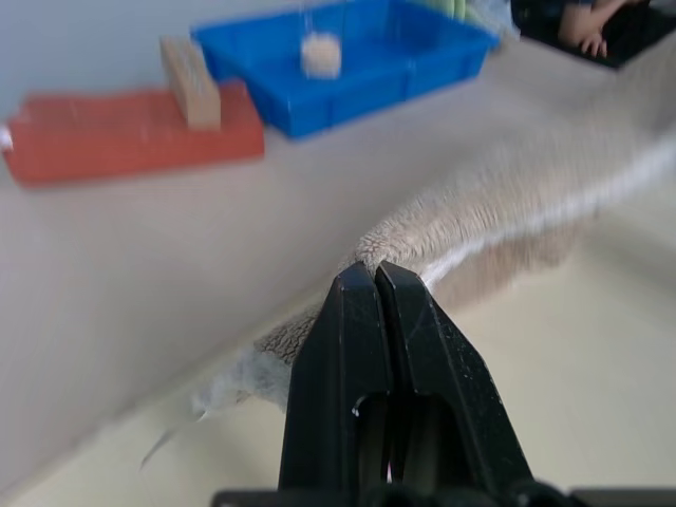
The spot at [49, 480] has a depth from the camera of 24 cm.
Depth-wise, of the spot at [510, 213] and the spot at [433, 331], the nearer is the spot at [433, 331].
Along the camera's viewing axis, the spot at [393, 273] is 8 cm out.
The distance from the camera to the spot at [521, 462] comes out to 6 cm.
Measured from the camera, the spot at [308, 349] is 7 cm away.
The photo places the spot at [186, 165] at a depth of 44 cm.
